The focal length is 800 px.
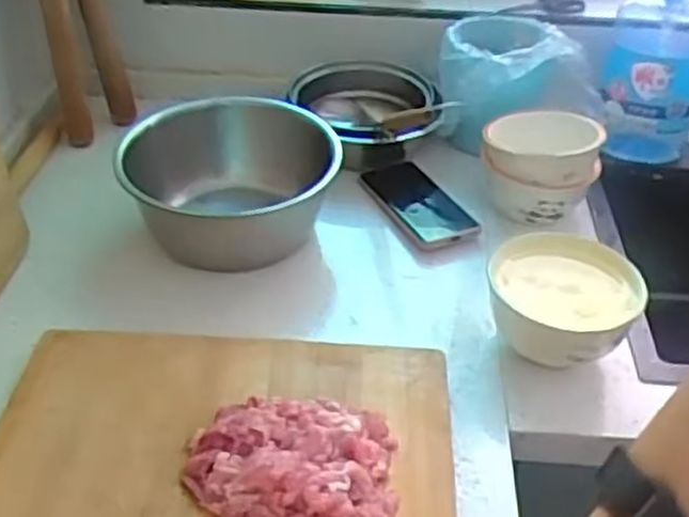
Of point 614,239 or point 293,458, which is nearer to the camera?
point 293,458

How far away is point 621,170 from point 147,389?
64.9cm

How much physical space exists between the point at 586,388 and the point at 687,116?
0.438 metres

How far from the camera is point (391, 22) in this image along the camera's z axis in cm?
99.8

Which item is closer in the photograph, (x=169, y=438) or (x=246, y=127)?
(x=169, y=438)

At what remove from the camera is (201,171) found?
0.881 m

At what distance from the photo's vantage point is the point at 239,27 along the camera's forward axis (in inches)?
39.24

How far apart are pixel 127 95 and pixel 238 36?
0.169 meters

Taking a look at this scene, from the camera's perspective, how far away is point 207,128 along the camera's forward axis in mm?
877

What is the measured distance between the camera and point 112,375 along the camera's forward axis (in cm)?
67.7

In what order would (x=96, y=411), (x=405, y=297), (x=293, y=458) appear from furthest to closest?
(x=405, y=297) > (x=96, y=411) > (x=293, y=458)

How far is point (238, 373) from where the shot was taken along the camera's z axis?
69.4 centimetres

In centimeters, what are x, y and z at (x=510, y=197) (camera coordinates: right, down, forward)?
(18.0, -6.7, 87.1)

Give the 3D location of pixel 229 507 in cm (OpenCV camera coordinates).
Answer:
(-8.2, 17.8, 57.4)

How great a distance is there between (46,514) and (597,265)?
52.3cm

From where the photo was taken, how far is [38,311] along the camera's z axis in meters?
0.784

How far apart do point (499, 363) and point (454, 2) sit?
1.614 ft

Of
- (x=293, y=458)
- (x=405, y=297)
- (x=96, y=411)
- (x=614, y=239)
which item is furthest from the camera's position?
(x=614, y=239)

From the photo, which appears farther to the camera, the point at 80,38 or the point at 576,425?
the point at 80,38

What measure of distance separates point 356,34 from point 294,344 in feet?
1.506

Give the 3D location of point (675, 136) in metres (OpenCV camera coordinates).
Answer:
(0.414, -0.153, 0.998)

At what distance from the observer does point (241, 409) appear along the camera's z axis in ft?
2.082

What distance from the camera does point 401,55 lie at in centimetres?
100.6
